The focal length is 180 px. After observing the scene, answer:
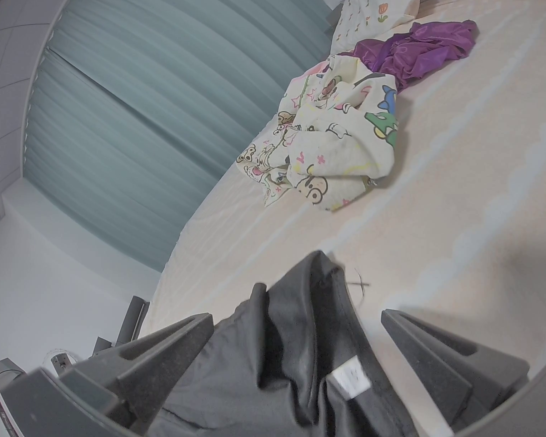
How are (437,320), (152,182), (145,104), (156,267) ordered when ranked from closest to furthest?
(437,320) → (145,104) → (152,182) → (156,267)

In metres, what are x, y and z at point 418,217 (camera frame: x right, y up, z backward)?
(0.100, 0.001, -0.105)

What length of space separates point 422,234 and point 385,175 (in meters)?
0.06

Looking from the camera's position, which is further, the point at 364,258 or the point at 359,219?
the point at 359,219

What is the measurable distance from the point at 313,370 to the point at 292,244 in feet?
0.42

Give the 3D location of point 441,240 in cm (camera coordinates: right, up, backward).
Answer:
(10.2, -1.3, -8.5)

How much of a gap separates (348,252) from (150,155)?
180.9 centimetres

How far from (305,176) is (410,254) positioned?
0.12m

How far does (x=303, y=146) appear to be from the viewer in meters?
0.16

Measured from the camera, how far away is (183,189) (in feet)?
5.39

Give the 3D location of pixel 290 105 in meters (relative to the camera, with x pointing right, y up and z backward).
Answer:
(0.028, 0.194, -0.290)

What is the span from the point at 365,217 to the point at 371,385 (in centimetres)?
12.2

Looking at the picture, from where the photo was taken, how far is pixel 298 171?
172mm

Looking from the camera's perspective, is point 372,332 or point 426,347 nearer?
point 426,347

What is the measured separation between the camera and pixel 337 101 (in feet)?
0.58

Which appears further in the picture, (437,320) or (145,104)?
(145,104)

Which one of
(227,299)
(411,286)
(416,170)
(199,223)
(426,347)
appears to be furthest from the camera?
(199,223)

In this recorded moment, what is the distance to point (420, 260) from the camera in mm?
91

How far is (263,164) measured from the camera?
0.27 metres

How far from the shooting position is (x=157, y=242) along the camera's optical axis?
1.99 meters

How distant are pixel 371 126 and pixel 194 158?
1607 millimetres

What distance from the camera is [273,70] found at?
3.733ft

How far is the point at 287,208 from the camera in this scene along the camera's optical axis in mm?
259
